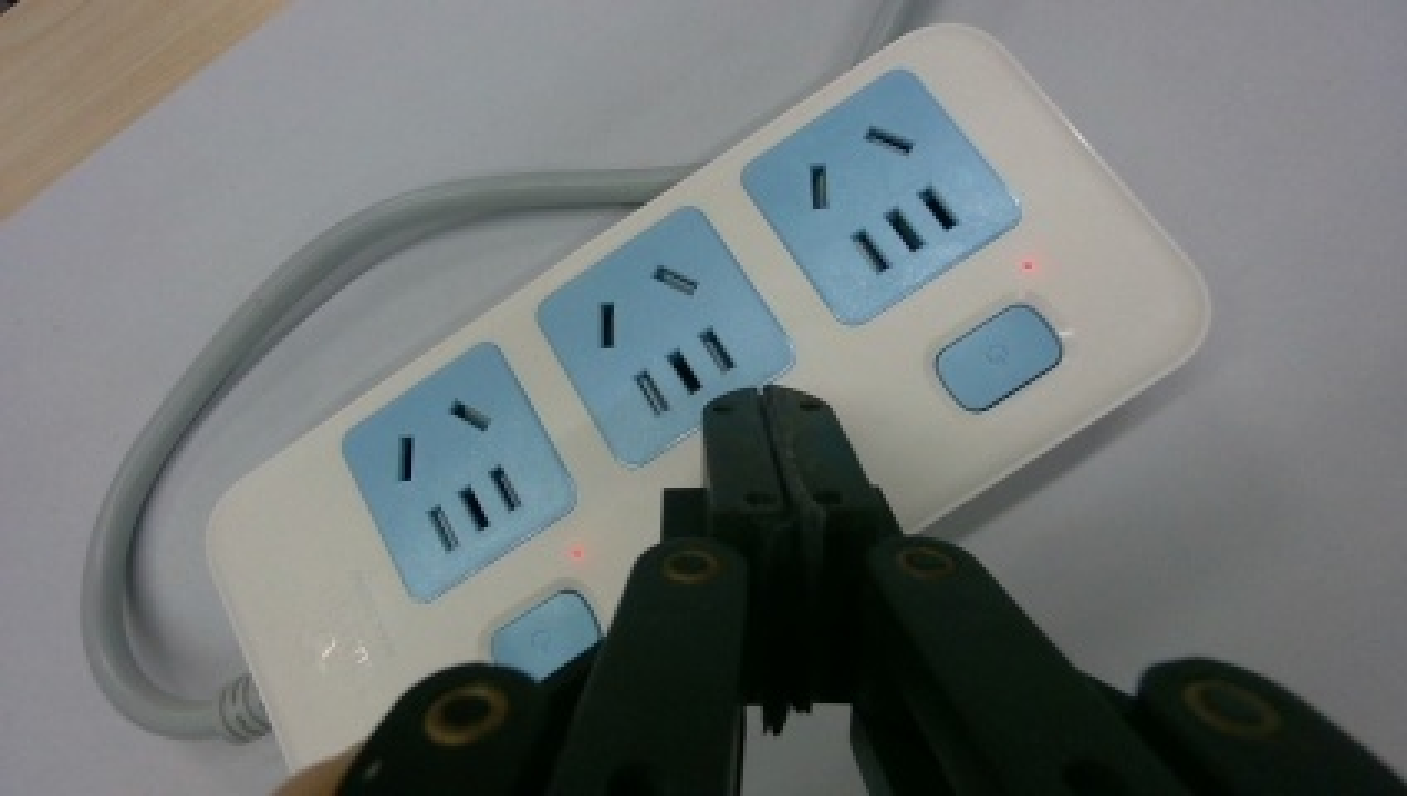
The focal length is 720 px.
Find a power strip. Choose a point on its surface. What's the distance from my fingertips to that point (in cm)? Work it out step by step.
Where the fingertips would meet: at (765, 446), depth ≈ 11.4 cm
Power strip: at (910, 263), depth ≈ 11.5 cm
Ahead = object depth - fingertip depth = 11.5 - 11.4 = 0.1 cm
Right of the fingertips ≈ 2.4 cm
Down from the fingertips ≈ -2.9 cm
Distance = sqrt(ahead^2 + right^2 + down^2) = sqrt(0.1^2 + 2.4^2 + (-2.9)^2) = 3.8 cm
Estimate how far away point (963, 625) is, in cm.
6.1
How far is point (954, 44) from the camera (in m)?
0.12
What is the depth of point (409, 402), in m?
0.13
